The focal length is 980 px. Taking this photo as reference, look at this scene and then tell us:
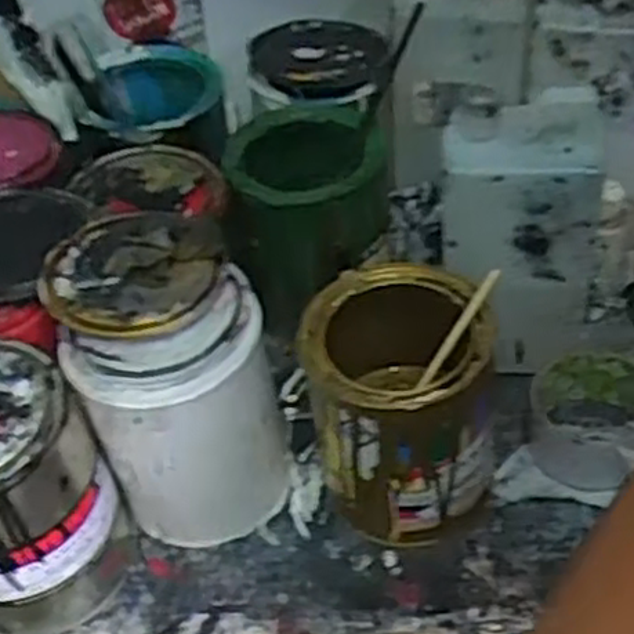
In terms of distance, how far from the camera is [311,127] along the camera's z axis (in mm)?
705

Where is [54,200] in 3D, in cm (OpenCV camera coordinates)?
(-16.3, -7.1, 63.6)

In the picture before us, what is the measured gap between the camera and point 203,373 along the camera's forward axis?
1.737 ft

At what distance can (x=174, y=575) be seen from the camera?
61.4 centimetres

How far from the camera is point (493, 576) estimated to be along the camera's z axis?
22.80 inches

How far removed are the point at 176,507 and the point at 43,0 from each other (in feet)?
1.394

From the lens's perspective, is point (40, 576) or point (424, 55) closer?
point (40, 576)

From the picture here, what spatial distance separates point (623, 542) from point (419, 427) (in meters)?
0.171

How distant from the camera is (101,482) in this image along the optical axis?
0.589 metres

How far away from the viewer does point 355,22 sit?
783mm

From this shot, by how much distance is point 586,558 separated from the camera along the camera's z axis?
14.58 inches

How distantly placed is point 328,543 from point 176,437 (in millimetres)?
133

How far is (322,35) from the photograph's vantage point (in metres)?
0.804

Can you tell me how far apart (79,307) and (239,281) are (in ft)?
0.291

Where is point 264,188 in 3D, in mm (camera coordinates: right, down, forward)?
(-33, -82, 646)

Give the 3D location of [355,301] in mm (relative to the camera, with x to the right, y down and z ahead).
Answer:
(23, -8, 579)

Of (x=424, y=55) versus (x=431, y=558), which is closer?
(x=431, y=558)

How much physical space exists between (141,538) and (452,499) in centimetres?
20.5

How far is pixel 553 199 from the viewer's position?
0.564m

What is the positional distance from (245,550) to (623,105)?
0.398m
